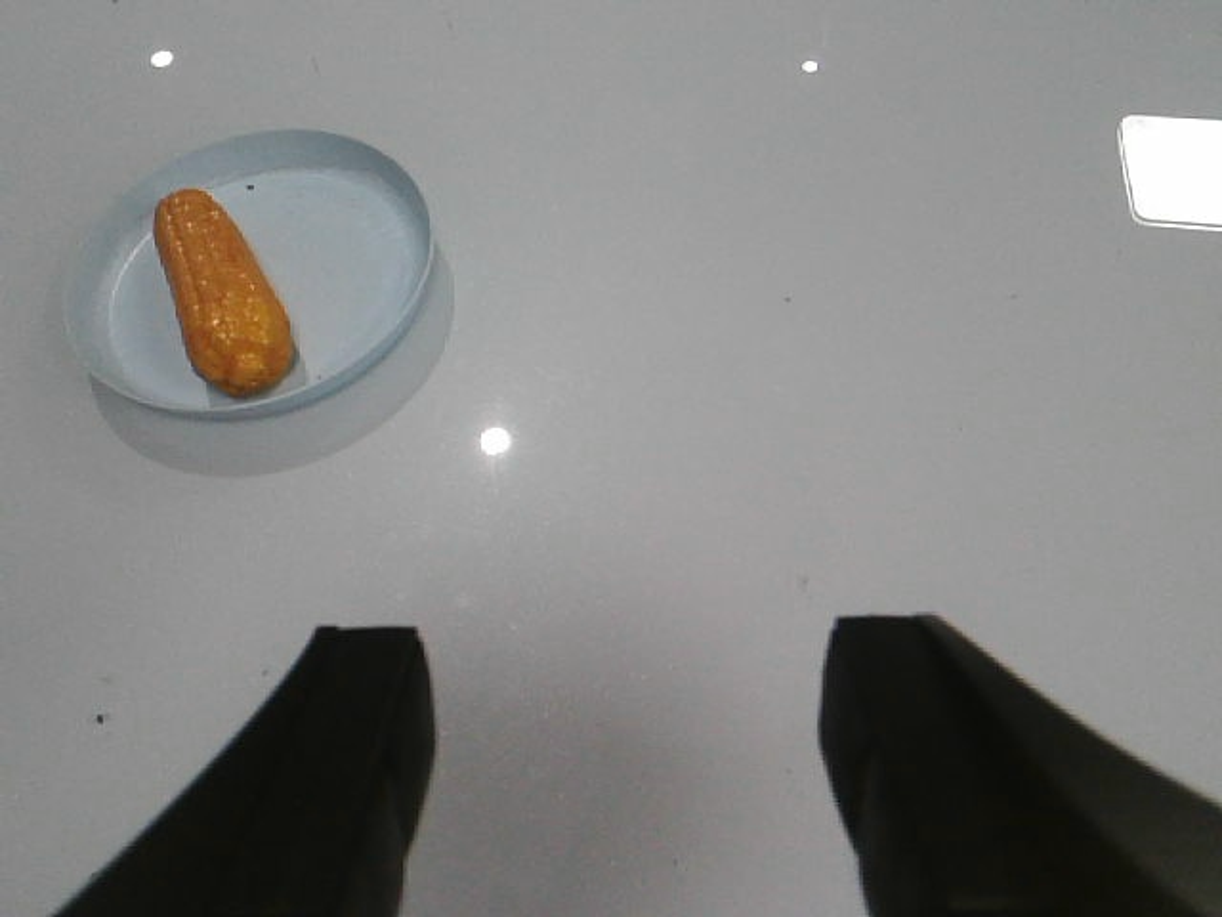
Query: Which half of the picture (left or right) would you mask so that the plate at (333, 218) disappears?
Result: left
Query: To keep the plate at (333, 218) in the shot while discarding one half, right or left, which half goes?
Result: right
